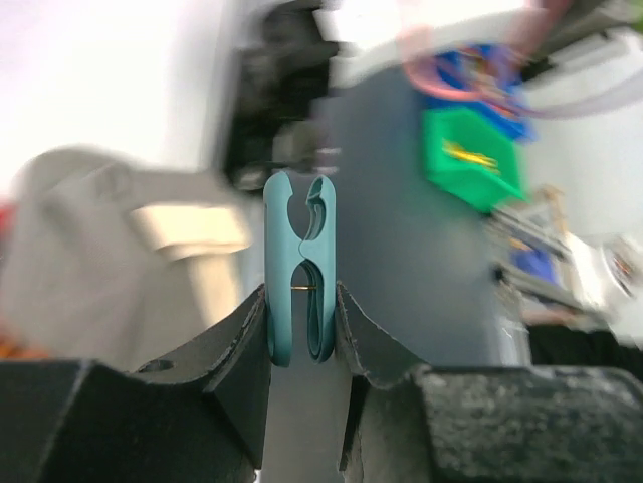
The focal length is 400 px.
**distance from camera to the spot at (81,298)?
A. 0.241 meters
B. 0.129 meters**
A.

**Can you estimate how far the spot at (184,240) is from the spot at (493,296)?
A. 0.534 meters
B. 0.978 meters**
A.

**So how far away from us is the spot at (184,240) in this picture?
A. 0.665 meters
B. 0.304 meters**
B.

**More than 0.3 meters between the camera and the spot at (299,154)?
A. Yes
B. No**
A.

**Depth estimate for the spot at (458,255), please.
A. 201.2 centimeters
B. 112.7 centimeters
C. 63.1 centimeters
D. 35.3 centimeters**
C.

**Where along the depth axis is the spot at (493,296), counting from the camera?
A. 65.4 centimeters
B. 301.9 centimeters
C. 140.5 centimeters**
A.

